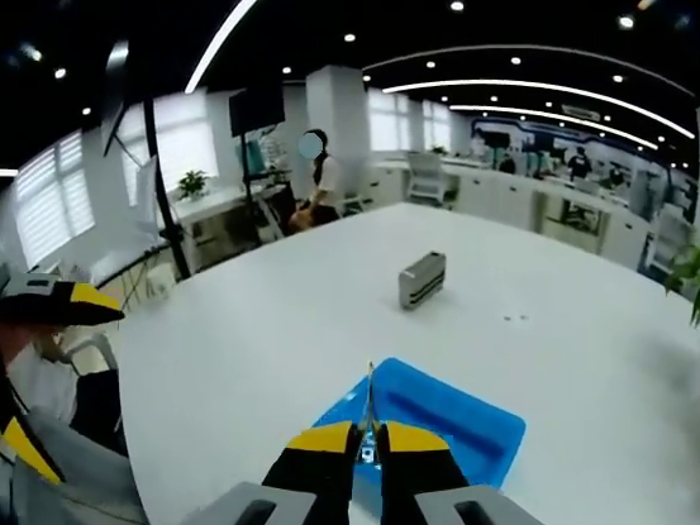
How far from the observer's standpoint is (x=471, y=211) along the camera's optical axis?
251.6 centimetres

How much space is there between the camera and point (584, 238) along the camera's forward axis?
2.884 m

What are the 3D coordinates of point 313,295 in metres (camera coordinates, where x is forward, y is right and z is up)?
(0.518, -0.072, -0.064)

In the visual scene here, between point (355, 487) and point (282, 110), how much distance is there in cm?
186.7

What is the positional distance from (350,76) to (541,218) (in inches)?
135.32

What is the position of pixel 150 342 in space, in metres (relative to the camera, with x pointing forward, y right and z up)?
(0.411, -0.406, -0.144)

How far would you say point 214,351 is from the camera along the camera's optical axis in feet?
1.266

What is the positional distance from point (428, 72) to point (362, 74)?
135.9 centimetres

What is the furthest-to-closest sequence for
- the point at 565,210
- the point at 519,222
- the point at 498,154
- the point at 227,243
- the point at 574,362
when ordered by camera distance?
the point at 498,154
the point at 565,210
the point at 227,243
the point at 519,222
the point at 574,362

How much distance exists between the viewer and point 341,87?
3537 millimetres

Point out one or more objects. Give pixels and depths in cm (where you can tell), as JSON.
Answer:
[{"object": "grey metal block", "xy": [420, 276], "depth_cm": 43.4}, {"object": "small dark washers", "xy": [506, 318], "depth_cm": 39.8}, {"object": "blue rectangular plastic container", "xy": [452, 430], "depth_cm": 22.9}, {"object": "thin metal tweezers", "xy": [370, 396]}, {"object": "white worktop", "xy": [250, 337], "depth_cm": 41.6}]

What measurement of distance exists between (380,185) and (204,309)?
313.0cm

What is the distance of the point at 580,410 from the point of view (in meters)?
0.204

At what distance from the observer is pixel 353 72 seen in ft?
11.614

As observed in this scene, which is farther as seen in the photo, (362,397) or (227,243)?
(227,243)

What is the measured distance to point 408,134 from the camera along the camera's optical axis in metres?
5.530

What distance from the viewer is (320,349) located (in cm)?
37.7

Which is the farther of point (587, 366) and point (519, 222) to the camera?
point (519, 222)
